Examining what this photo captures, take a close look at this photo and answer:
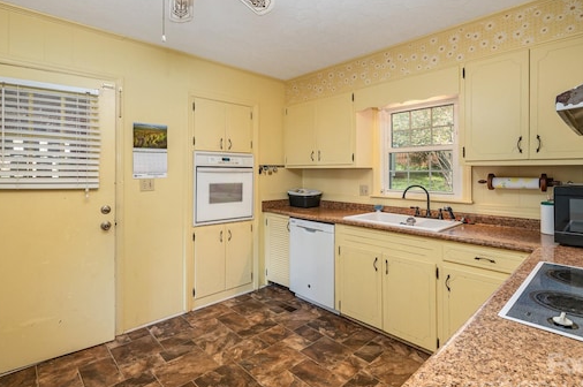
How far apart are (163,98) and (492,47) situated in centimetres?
268

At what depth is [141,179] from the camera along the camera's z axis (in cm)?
267

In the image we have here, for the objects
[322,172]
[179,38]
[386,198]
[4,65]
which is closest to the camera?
[4,65]

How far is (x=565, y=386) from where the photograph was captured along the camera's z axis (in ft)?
2.08

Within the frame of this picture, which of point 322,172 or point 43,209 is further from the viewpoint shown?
point 322,172

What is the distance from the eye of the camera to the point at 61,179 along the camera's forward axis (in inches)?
89.6

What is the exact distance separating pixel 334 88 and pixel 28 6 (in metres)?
2.53

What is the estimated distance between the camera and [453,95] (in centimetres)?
235

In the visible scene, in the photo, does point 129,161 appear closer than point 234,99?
Yes

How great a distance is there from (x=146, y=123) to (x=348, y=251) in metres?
2.07

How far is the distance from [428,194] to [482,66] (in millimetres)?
1100

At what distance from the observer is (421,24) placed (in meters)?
2.26

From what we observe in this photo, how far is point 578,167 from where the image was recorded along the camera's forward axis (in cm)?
201

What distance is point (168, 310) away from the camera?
289 centimetres

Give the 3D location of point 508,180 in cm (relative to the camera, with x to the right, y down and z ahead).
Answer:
(159, -10, 222)

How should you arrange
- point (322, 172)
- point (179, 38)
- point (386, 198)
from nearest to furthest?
point (179, 38)
point (386, 198)
point (322, 172)

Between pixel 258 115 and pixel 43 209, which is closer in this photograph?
pixel 43 209

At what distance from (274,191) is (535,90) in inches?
102

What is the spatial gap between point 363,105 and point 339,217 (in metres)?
1.11

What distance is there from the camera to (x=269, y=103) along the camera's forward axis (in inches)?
142

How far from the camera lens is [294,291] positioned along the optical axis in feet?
10.9

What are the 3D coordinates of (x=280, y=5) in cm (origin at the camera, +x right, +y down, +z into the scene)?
(-7, -126, 198)

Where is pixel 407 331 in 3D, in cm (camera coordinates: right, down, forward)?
(87, 102, 235)
